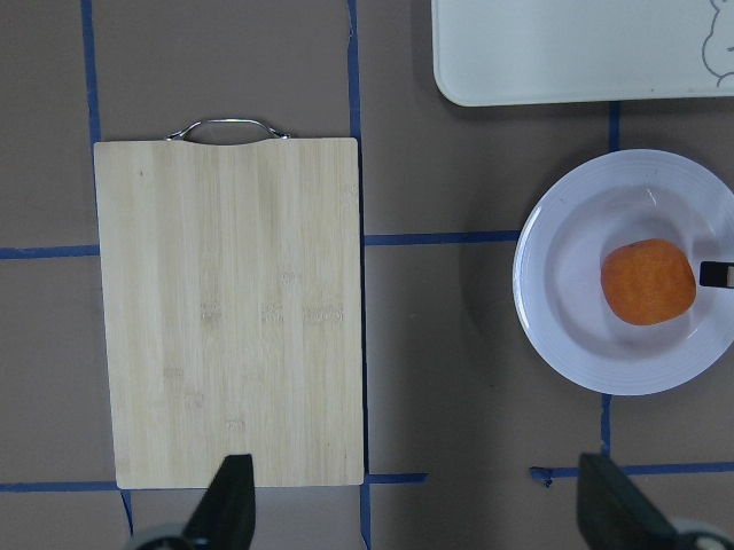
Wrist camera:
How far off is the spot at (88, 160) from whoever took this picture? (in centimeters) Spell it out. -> Forty-eight centimetres
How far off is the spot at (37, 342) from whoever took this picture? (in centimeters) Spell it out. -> Fifty centimetres
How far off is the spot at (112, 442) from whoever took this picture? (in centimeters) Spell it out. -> Fifty-one centimetres
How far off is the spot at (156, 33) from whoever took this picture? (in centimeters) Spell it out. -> Forty-seven centimetres
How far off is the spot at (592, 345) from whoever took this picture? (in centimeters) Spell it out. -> Forty-nine centimetres
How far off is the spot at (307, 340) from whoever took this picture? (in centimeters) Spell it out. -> Forty-nine centimetres
